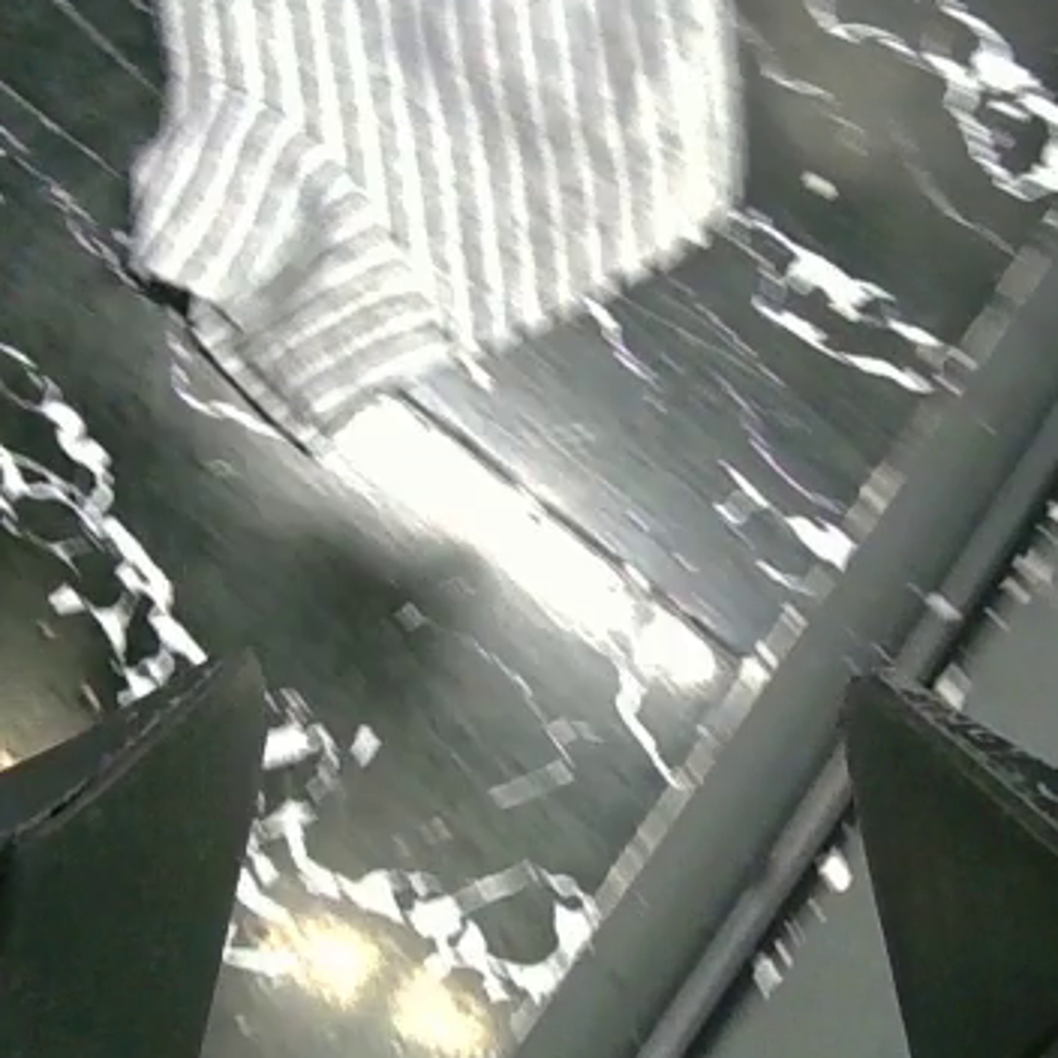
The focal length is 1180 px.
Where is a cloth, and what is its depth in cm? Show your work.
Position in the image: (455, 37)
Opposite edges: (164, 127), (738, 115)
Size in pixels = sqrt((738 - 164)^2 + (127 - 115)^2) = 574 px
Real size: about 9.9 cm
Distance = focal length * real size / size in pixels = 1180 * 9.9 / 574 = 20.4 cm
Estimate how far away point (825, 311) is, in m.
0.26
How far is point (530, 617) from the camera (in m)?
0.24
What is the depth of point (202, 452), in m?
0.22
